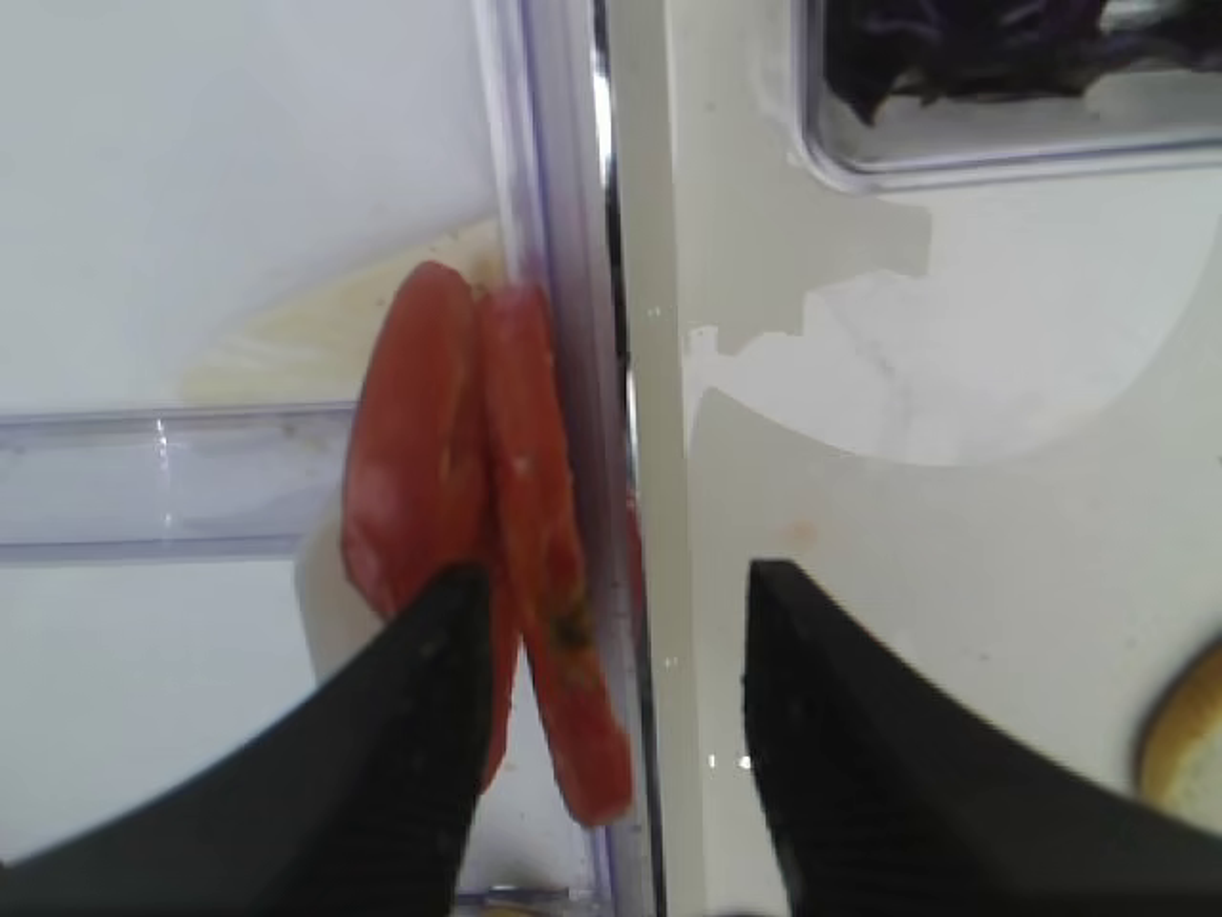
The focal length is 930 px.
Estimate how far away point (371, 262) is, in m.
0.18
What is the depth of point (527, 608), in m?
0.14
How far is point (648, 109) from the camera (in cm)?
16.5
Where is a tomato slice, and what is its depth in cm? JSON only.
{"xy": [545, 562], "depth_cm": 13.5}
